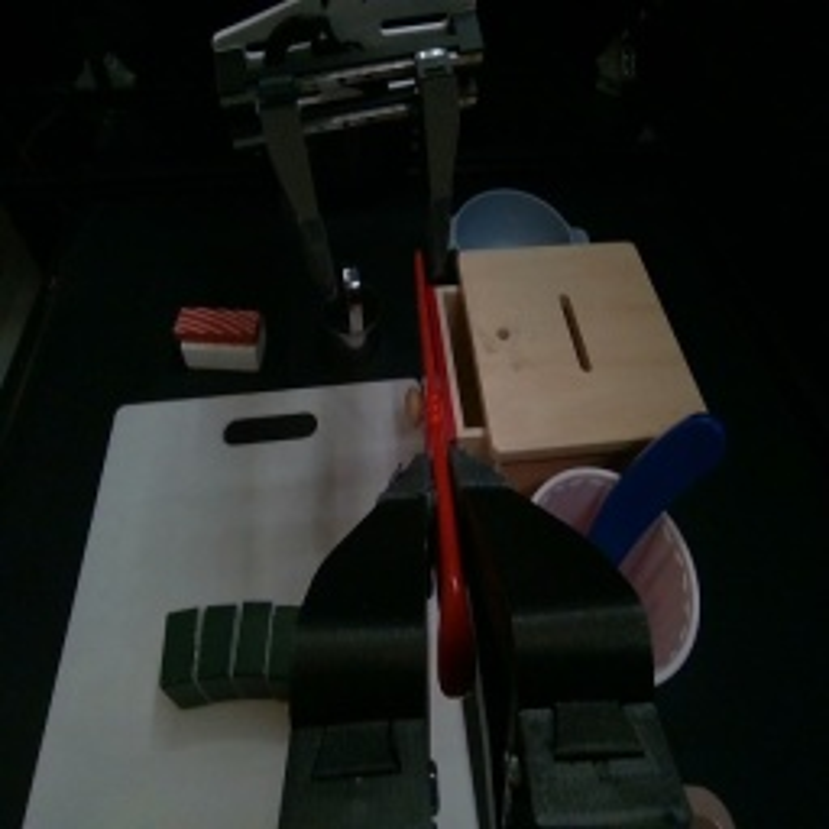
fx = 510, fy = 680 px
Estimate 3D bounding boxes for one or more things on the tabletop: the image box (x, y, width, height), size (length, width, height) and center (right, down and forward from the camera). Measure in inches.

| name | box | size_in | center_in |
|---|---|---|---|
| red and white block | [175, 308, 91, 64] | [3.1, 1.1, 1.3] | [-7.0, -1.9, 18.6] |

